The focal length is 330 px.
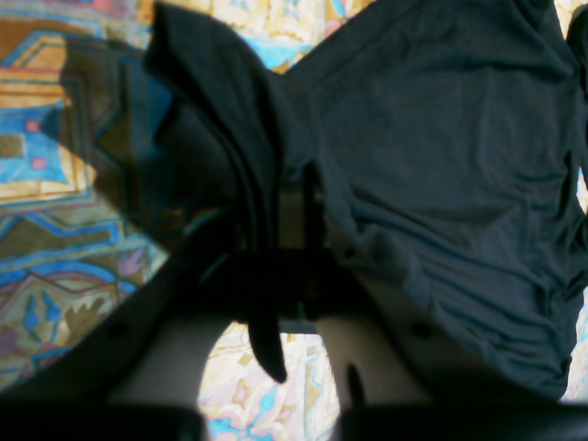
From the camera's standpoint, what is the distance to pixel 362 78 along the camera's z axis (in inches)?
7.10

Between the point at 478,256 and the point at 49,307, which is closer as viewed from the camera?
the point at 49,307

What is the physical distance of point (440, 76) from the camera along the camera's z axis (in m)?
0.218

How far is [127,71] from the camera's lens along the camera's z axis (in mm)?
128

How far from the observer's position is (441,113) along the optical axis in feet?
0.741

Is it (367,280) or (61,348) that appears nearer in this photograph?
(367,280)

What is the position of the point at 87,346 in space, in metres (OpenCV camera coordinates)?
(-0.038, 0.023, 0.059)

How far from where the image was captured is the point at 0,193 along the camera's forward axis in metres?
0.112

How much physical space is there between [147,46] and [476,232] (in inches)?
10.24

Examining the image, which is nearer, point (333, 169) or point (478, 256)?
point (333, 169)

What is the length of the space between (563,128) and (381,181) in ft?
0.827

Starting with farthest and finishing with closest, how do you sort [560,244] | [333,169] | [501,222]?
1. [560,244]
2. [501,222]
3. [333,169]

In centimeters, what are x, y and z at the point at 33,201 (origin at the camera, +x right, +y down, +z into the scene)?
(-9.6, -0.7, 11.8)

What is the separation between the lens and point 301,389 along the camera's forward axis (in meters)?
0.222

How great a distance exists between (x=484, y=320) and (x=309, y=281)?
27.6cm

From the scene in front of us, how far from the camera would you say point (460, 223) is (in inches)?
10.21

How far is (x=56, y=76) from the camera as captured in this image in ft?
0.378

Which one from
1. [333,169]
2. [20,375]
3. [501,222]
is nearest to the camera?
[20,375]

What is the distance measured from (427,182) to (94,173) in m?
0.198

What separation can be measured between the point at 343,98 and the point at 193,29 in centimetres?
8.3

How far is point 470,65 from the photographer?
0.232 metres

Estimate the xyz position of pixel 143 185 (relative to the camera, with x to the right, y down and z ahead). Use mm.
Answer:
(-64, -15, 139)

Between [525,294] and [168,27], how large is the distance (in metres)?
0.386
